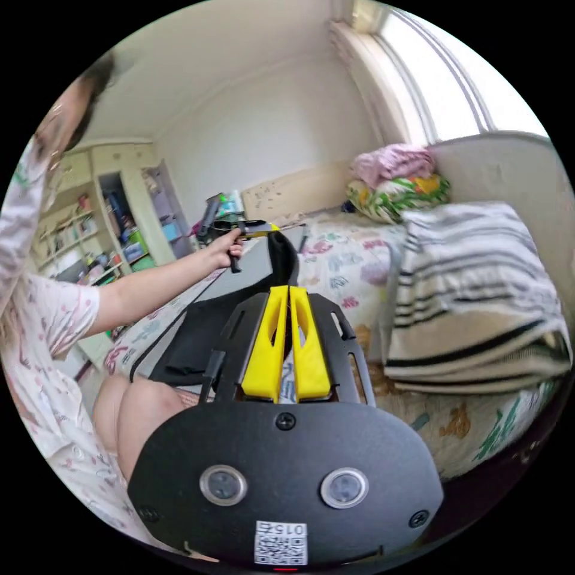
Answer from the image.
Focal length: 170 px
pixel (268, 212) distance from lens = 3.03 meters
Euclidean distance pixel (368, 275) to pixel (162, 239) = 4.10 meters
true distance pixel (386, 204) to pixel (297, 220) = 1.54 meters
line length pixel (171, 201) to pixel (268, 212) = 2.56 meters
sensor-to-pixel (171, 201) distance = 3.25 meters
